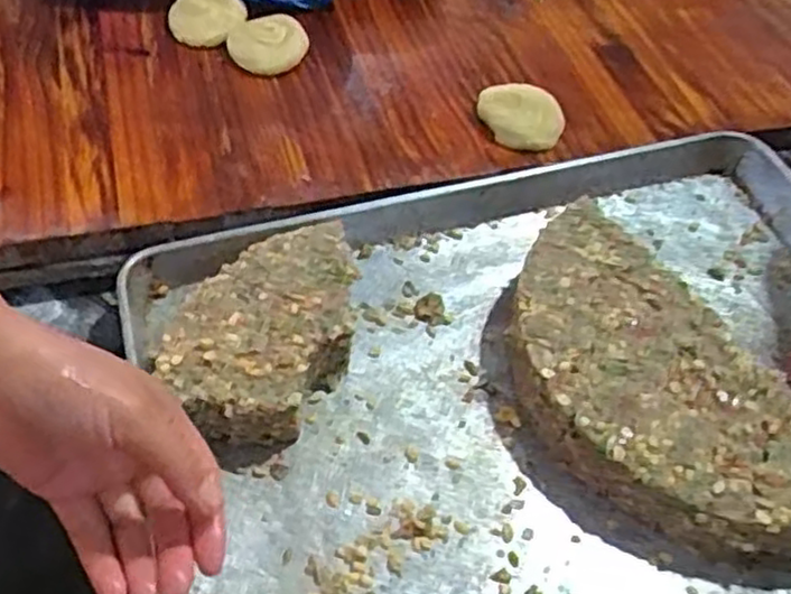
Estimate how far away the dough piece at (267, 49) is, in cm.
81.8
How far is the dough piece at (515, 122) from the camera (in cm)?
76.0
